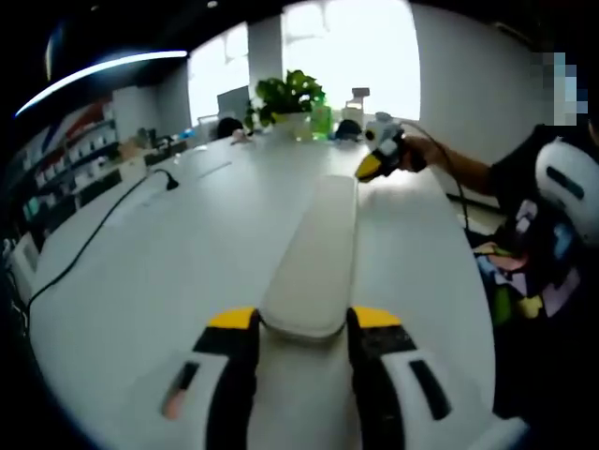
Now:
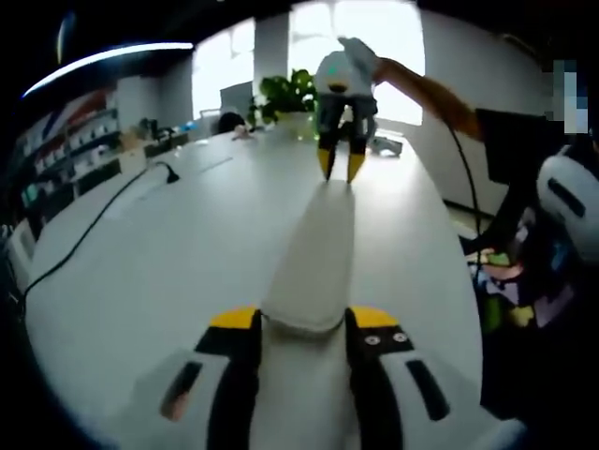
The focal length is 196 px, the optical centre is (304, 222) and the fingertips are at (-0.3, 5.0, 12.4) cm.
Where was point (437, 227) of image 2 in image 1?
[442, 222]
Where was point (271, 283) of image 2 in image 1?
[270, 282]
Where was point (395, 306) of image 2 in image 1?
[400, 304]
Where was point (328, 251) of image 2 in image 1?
[330, 249]
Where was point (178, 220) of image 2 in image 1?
[177, 225]
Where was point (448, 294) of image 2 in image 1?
[456, 290]
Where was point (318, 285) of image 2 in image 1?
[319, 284]
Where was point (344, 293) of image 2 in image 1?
[346, 294]
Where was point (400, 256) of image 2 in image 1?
[404, 252]
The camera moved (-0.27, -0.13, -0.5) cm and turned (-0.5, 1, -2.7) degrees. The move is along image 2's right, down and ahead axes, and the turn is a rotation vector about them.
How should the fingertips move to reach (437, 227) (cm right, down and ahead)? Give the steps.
In image 1: (442, 222)
Lens distortion: too large to triangulate
Depth by eye ≈ 24.9 cm
Right of the camera ≈ 20.2 cm
Down from the camera ≈ 0.8 cm
Offset = (right, down, depth) - fingertips = (20.2, 0.8, 24.9) - (-0.3, 5.0, 12.4) = (20.5, -4.2, 12.5) cm
Between the fingers? no
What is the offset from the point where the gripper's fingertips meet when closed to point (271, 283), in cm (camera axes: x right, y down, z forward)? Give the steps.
In image 1: (270, 282)
Lens distortion: small
With the camera's turn undone = (270, 282) rotated by (0.5, -1, 2.7) degrees = (264, 279)
Parallax in x = 264 - 271 = -7 px, too small to triangulate
Depth by eye ≈ 13.3 cm
Right of the camera ≈ -2.3 cm
Down from the camera ≈ 4.4 cm
Offset = (right, down, depth) - fingertips = (-2.3, 4.4, 13.3) - (-0.3, 5.0, 12.4) = (-2.0, -0.6, 0.9) cm
Between the fingers? maybe
